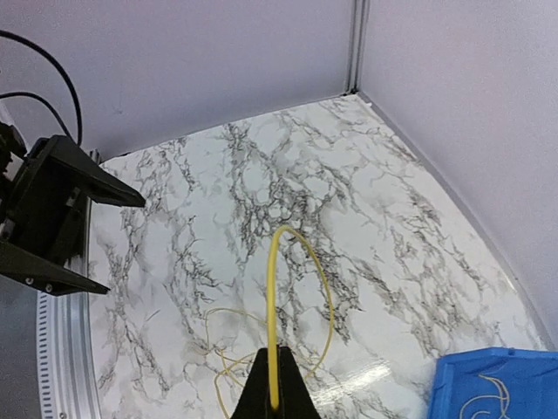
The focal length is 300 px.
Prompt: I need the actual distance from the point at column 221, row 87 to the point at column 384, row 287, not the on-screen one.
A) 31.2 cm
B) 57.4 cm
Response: B

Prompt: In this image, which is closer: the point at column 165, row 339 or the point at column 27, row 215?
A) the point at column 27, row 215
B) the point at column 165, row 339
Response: A

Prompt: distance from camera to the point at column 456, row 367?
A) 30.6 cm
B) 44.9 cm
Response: A

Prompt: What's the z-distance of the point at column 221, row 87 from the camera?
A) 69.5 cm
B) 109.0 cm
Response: A

